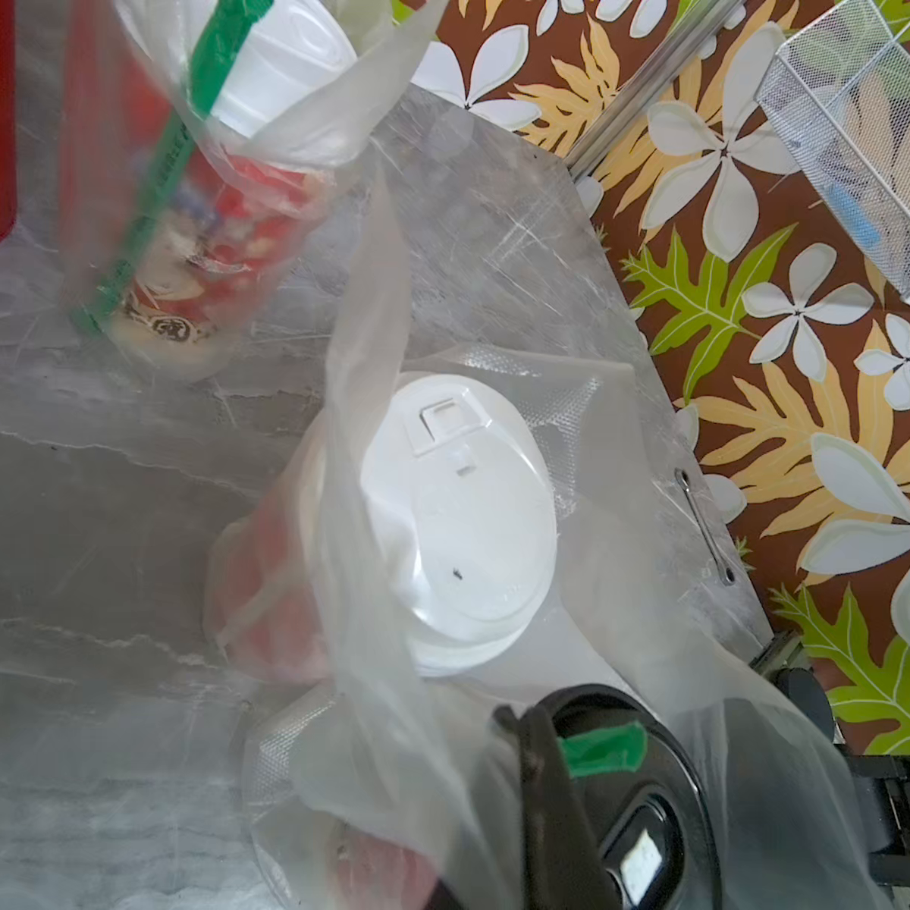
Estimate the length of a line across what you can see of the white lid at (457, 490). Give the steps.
Physical size ~ 8.0 cm
Edge pixels: (424, 376), (504, 648)
Size in the image = sqrt((504 - 424)**2 + (648 - 376)**2) = 284 px
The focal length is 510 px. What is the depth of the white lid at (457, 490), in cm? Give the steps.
Distance from the camera = focal length * physical size / size in the image = 510 * 8.0 / 284 = 14.4 cm
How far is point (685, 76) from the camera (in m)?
0.722
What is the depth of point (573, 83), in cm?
70.8
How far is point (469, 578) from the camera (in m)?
0.142
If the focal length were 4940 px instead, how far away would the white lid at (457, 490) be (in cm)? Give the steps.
Distance from the camera = focal length * physical size / size in the image = 4940 * 8.0 / 284 = 139.2 cm
